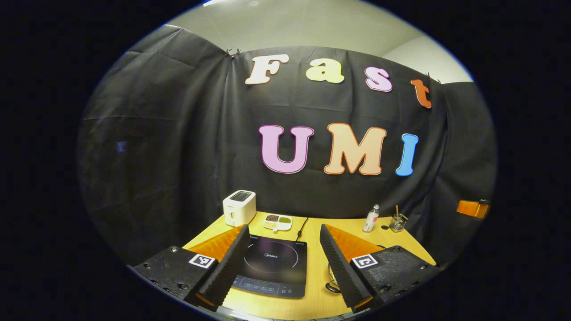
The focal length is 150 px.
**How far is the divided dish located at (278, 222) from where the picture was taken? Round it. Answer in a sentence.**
From where the picture was taken, the divided dish located at (278, 222) is about 70 cm away.

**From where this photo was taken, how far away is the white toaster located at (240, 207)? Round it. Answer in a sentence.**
The estimated depth of the white toaster located at (240, 207) from the camera is 60 cm.

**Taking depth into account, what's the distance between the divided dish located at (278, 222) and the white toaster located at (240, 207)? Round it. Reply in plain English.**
Straight-line distance, the divided dish located at (278, 222) to the white toaster located at (240, 207): 23 cm.

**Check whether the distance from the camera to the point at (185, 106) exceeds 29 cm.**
yes

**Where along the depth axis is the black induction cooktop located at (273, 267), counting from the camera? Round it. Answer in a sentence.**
The z-distance from the camera to the black induction cooktop located at (273, 267) is 34 cm.

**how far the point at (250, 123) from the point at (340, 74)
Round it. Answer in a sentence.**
Taking depth into account, the point at (250, 123) and the point at (340, 74) are 65 cm apart.

